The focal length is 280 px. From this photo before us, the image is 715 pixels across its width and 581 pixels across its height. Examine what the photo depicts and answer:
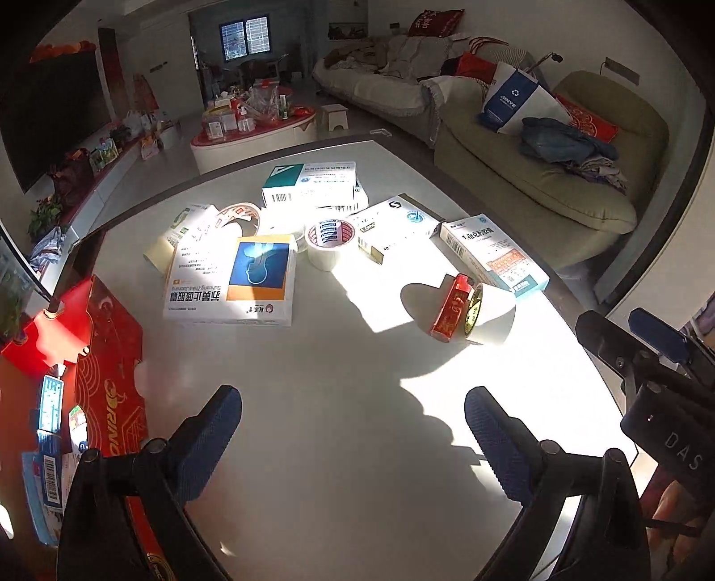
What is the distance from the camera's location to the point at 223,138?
103.5 centimetres

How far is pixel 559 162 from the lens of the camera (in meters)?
0.578

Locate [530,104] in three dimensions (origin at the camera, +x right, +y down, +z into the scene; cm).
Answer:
(63.7, -73.1, 61.5)

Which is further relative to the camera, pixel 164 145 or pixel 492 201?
pixel 164 145

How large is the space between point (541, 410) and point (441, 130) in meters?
1.266

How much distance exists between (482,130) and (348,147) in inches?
28.81

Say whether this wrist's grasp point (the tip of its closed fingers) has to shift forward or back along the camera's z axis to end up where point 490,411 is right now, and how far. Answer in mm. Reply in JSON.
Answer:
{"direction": "back", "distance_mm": 48}

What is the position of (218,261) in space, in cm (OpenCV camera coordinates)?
(-11.8, -4.1, 21.9)

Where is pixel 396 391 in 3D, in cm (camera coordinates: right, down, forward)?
(3.3, 6.3, 20.1)

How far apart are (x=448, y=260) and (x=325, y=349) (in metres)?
0.162

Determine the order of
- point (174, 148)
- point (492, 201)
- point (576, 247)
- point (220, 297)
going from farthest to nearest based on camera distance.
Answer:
point (174, 148), point (492, 201), point (576, 247), point (220, 297)

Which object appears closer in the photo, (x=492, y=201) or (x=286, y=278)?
(x=286, y=278)

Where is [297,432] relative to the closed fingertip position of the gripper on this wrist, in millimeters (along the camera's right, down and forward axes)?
(-40, 55, 53)

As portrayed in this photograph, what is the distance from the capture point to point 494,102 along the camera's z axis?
718 millimetres

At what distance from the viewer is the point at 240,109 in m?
0.987

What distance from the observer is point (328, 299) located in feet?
0.838

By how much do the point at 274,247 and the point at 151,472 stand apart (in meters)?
0.198

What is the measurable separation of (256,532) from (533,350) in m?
0.274

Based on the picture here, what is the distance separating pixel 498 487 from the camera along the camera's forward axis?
148 millimetres

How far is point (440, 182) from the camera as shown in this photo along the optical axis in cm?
37.9

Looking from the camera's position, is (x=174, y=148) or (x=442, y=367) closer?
(x=442, y=367)

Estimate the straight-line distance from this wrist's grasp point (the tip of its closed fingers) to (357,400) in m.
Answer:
0.075

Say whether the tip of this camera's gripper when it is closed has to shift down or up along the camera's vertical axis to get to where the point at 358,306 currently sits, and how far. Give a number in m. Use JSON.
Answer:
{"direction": "up", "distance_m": 0.036}

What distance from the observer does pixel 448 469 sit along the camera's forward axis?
0.162 m

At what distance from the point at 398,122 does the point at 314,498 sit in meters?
1.968

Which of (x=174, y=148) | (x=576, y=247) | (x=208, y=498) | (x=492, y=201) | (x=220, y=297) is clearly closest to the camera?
(x=208, y=498)

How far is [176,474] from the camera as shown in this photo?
0.053 meters
